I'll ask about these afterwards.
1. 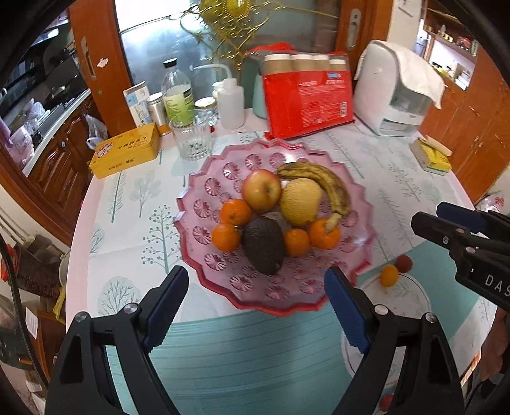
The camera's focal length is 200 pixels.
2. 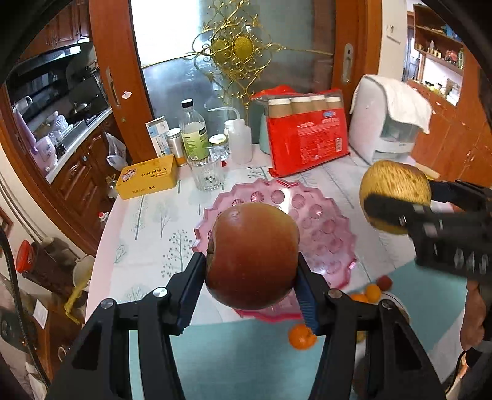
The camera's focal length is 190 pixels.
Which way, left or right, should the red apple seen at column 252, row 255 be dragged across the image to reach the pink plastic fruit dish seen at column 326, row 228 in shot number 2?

Right

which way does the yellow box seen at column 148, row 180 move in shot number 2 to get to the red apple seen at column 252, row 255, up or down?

Down

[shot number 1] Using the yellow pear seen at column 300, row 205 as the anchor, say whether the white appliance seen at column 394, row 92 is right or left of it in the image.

Right

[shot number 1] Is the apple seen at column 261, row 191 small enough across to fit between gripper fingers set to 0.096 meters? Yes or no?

Yes

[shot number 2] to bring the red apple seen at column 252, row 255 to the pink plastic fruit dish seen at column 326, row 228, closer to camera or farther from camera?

Farther

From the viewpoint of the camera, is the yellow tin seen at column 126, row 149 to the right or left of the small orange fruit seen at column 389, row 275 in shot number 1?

Left

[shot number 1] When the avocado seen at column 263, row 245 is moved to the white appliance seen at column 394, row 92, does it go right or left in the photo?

Right

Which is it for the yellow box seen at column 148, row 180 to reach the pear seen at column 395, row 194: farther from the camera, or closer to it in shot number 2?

Closer

